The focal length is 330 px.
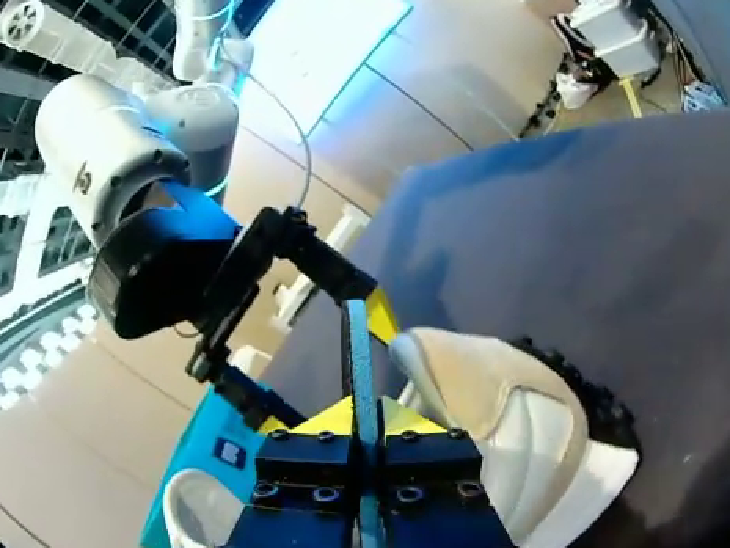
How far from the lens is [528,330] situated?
0.220m

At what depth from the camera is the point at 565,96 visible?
1.714 metres

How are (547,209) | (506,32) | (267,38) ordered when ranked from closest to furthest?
(547,209)
(267,38)
(506,32)

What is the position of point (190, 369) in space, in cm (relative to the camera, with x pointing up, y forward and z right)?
(-6.6, 20.0, -12.0)

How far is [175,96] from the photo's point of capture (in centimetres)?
25.7

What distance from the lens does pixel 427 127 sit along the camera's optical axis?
6.610ft

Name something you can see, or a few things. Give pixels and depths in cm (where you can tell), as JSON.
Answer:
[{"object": "insole", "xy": [358, 343]}, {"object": "white shoe", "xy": [529, 438], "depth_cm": 8.4}]

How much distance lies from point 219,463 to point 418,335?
0.465 m

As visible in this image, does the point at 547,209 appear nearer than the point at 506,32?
Yes

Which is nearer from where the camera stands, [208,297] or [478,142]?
[208,297]

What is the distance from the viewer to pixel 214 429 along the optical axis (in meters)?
0.469

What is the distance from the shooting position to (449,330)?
310mm

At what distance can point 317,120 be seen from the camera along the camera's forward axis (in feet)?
5.640

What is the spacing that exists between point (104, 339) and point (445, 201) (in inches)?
101.52

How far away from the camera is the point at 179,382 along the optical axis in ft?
6.981

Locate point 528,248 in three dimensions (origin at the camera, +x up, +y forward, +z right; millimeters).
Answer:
(22, 274, 147)

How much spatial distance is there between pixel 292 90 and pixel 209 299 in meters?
1.793

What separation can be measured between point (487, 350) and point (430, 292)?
0.290 metres
